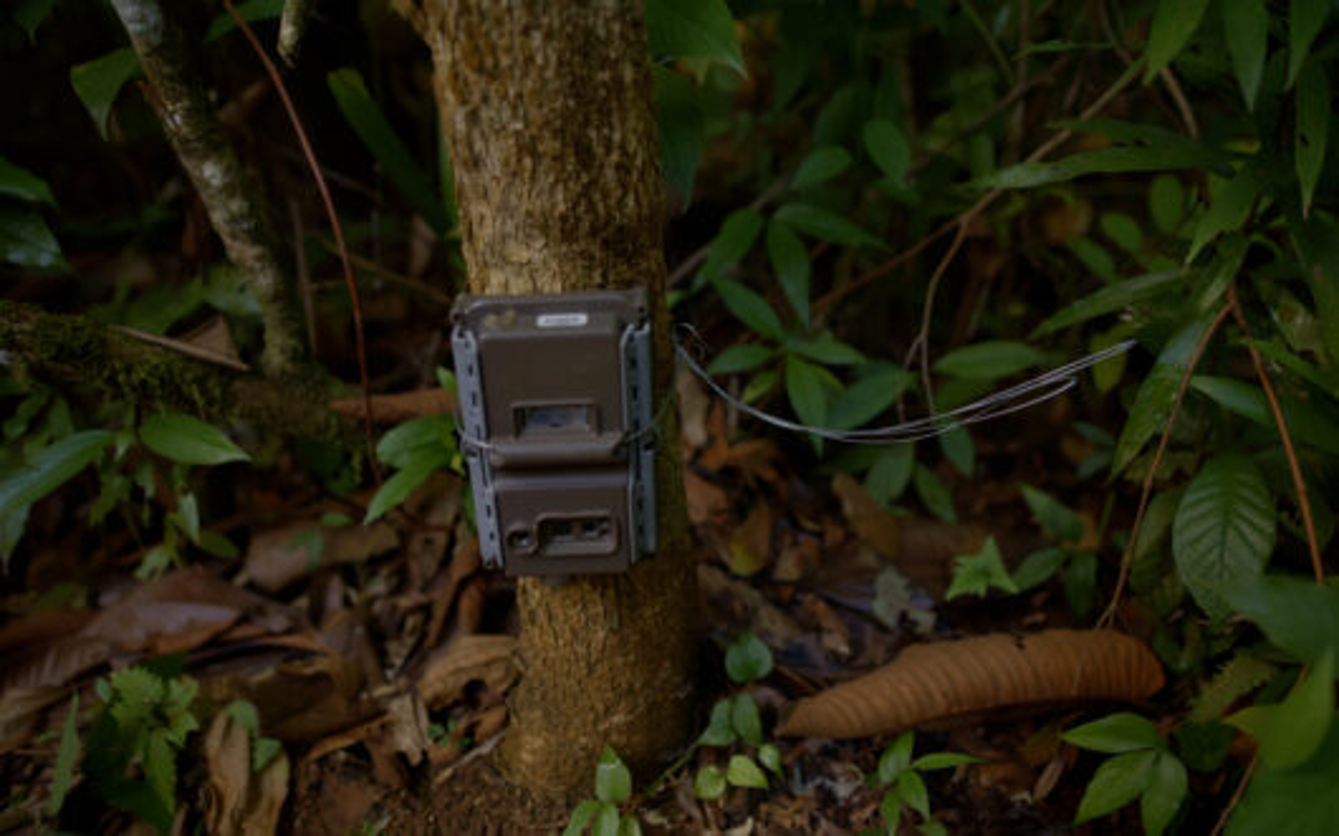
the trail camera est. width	0.090 meters.
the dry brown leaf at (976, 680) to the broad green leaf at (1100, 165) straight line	0.311 meters.
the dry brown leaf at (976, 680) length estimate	0.227 meters.
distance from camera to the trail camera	0.491 meters.
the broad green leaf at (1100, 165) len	0.137 meters.
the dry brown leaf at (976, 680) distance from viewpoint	0.632 meters.
